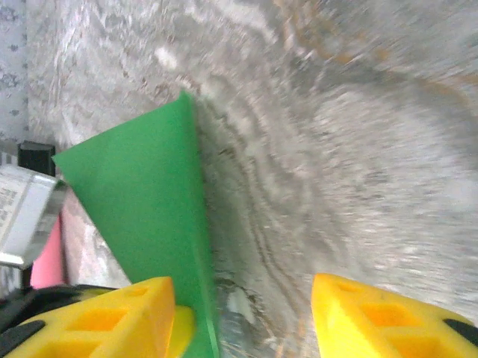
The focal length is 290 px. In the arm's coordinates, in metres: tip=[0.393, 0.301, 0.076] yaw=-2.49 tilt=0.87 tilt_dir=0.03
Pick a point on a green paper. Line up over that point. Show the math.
Green paper: pixel (133, 175)
Going straight down, the gripper lands at: (328, 256)
Gap right in the picture ≈ -0.092 m
Gap up in the picture ≈ 0.040 m
Picture right, in the arm's axes = (cos(yaw), sin(yaw)) = (cos(-2.49), sin(-2.49)) = (-0.795, -0.606)
Picture up, in the arm's axes = (-sin(yaw), cos(yaw)) = (0.606, -0.795)
Move = gap right * picture right + gap up * picture up = -0.092 * (-0.795, -0.606) + 0.040 * (0.606, -0.795) = (0.097, 0.024) m
Goal = tip + move = (0.393, 0.301) + (0.097, 0.024) = (0.490, 0.325) m
Distance to move = sqrt(0.097^2 + 0.024^2) = 0.100 m
Lined up to begin with (within 0.02 m)? 0.100 >= 0.02, so no
